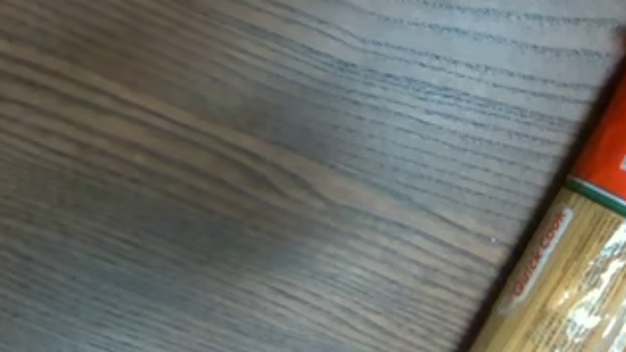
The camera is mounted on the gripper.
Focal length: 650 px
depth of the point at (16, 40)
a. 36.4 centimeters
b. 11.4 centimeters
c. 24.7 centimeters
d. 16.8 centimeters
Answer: c.
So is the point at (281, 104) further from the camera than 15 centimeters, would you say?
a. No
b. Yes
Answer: b.
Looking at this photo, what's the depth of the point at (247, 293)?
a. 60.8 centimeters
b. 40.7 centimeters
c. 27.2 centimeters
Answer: c.
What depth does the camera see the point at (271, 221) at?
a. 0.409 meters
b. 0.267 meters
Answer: b.
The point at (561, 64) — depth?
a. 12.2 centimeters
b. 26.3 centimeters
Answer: b.
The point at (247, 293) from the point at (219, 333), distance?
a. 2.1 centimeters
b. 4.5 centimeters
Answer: a.
